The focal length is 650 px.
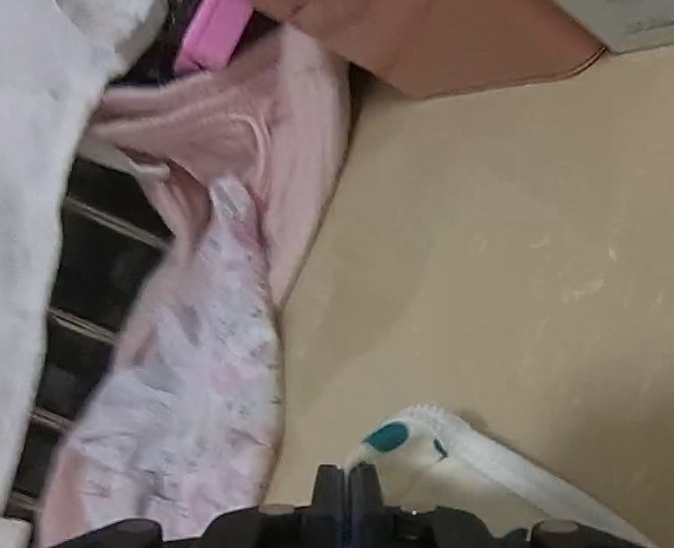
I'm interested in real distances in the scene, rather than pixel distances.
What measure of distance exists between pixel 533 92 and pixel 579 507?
0.602 feet

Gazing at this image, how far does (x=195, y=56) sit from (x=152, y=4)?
159 millimetres

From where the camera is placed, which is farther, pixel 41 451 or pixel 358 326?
pixel 41 451

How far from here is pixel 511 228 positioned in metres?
0.25

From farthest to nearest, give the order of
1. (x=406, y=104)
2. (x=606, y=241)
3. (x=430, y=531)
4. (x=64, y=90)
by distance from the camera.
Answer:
(x=64, y=90), (x=406, y=104), (x=606, y=241), (x=430, y=531)

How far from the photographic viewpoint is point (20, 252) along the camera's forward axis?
59.9 centimetres

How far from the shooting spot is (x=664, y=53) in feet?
0.66

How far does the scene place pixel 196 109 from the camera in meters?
0.55

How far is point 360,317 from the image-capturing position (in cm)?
33.2

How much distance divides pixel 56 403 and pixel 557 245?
69.9cm

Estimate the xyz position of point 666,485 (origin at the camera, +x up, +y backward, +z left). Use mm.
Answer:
(-51, -140, -82)

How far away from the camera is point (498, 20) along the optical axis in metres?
0.23

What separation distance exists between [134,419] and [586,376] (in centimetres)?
40.6

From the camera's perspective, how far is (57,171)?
1.864ft

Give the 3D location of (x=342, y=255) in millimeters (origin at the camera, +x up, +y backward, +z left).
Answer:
(11, -384, -3)

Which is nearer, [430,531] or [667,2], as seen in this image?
[430,531]

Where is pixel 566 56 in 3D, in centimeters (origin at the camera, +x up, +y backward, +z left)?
(8.6, -23.2, -8.8)

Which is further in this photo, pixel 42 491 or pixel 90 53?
pixel 42 491

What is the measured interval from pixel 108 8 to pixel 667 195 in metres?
0.57

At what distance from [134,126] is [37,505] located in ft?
1.57

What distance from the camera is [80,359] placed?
748 mm

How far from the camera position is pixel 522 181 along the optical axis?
0.826 feet

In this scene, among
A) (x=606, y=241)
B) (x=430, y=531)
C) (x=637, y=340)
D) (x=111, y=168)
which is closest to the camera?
(x=430, y=531)
